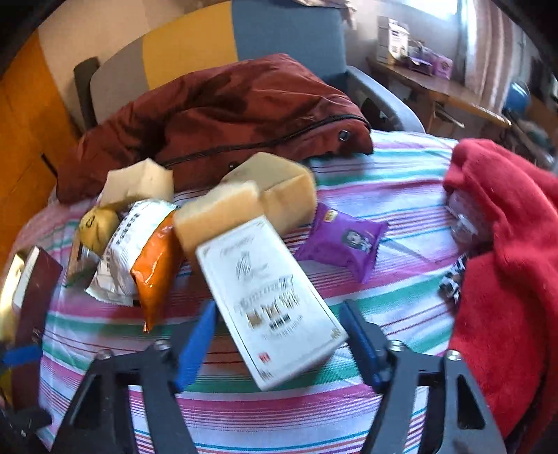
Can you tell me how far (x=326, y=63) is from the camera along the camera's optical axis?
20.71 inches

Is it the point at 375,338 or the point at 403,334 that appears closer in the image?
the point at 375,338

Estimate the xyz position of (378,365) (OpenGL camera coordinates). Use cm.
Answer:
(3.8, -4.6, -6.5)

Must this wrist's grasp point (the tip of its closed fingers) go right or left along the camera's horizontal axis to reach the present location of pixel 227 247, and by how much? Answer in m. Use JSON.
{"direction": "left", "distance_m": 0.032}

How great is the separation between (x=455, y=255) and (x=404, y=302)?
8.2 cm

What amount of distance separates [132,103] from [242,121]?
0.195 metres

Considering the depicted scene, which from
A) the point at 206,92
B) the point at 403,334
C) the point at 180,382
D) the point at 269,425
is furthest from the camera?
the point at 206,92

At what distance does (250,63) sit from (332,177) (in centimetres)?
19.5

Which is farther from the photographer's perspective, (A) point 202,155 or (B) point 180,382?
(A) point 202,155

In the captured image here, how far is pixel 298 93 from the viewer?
21.1cm

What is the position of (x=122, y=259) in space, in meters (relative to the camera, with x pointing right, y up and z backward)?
(-0.112, -0.011, -0.126)

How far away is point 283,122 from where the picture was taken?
227mm

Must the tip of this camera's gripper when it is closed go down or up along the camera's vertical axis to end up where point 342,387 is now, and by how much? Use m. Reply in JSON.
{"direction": "down", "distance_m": 0.060}

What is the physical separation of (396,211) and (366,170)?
63 mm

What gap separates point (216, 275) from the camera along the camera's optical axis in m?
0.119

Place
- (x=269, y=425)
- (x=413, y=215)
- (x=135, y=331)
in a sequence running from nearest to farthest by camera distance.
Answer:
(x=269, y=425), (x=135, y=331), (x=413, y=215)

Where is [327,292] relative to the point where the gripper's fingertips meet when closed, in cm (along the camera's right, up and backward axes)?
(3.7, 0.0, -2.9)

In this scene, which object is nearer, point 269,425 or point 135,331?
point 269,425

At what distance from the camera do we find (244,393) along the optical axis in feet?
0.400

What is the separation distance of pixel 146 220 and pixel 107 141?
0.762 feet

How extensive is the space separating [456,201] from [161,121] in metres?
0.388

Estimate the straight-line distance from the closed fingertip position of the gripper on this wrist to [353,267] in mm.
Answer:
58

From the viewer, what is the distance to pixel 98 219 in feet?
0.509

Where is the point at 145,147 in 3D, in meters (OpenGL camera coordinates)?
(-0.220, 0.160, -0.280)

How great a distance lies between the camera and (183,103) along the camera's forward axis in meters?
0.228

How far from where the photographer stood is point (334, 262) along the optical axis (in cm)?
15.6

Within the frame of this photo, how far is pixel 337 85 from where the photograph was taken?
58.5 cm
